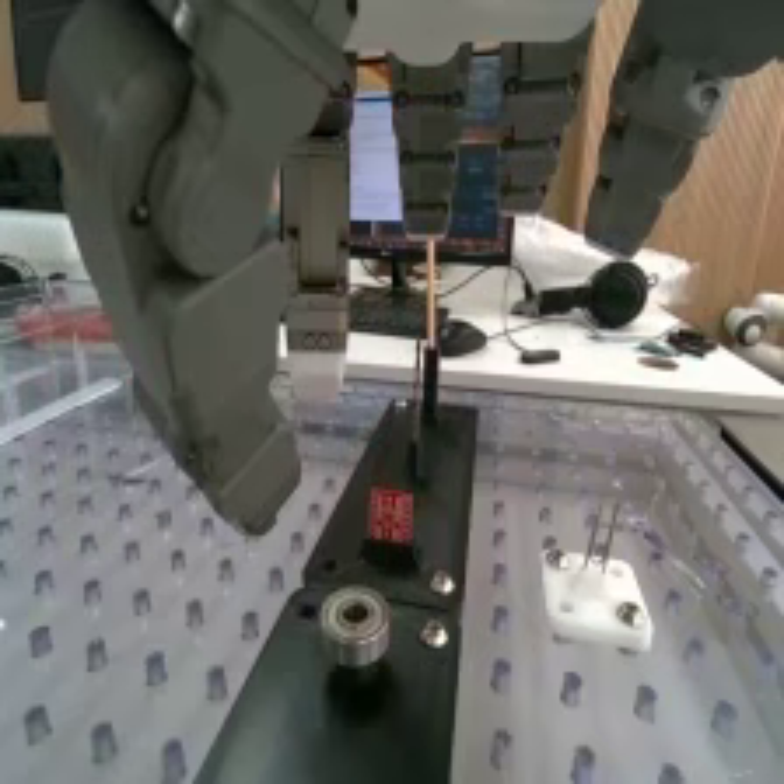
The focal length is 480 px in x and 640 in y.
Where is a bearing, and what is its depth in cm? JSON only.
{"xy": [355, 628], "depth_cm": 15.4}
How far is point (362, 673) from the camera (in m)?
0.159
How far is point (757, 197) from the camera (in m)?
2.163
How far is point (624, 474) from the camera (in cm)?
29.7
